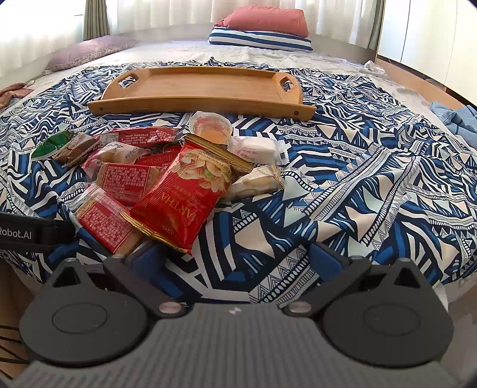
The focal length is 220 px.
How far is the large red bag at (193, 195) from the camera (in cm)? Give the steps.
True size ≈ 4.2 cm
Opposite edges: (164, 173), (212, 210)
Size in the image = √((212 - 164)² + (210 - 173)²) = 61 px
Depth = focal length · true size / size in the image = 220 · 4.2 / 61 = 15.1 cm
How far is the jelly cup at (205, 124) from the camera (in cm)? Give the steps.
True size ≈ 4.8 cm
Opposite edges: (189, 119), (231, 133)
Size in the image = √((231 - 189)² + (133 - 119)²) = 44 px
Depth = focal length · true size / size in the image = 220 · 4.8 / 44 = 24.0 cm
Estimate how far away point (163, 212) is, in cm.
13.8
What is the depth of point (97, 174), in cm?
17.8
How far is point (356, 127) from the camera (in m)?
0.33
